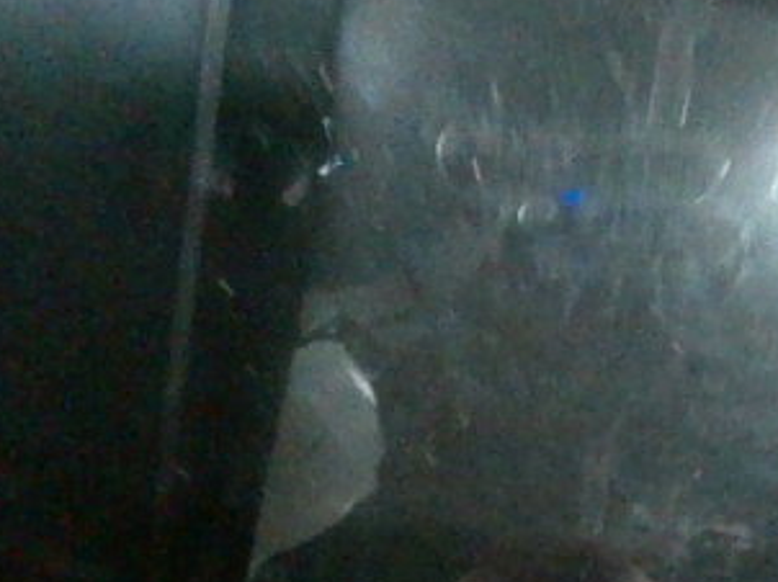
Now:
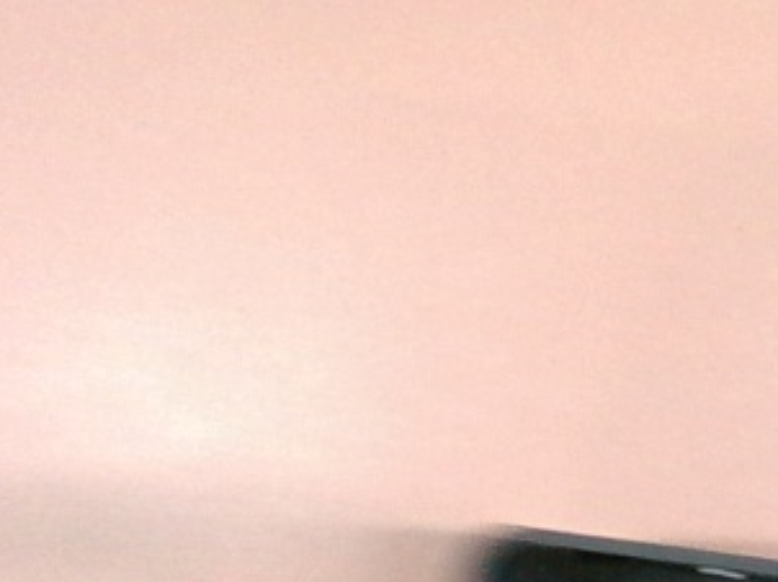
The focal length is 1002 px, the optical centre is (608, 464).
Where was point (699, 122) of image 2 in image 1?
out of view
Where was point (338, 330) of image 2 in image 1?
out of view
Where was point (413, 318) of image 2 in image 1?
out of view
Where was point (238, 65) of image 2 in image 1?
out of view
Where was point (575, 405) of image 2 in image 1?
out of view
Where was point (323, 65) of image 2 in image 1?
out of view
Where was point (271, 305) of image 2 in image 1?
out of view
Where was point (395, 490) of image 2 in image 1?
out of view
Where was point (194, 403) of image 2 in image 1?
out of view
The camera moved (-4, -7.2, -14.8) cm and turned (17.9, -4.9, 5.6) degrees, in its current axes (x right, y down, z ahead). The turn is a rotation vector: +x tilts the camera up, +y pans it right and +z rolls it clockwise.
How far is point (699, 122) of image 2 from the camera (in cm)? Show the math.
Match in image 1: out of view, so can't triangulate
Depth ≈ 34.9 cm
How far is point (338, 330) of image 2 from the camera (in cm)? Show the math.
Match in image 1: out of view, so can't triangulate
Depth ≈ 35.9 cm
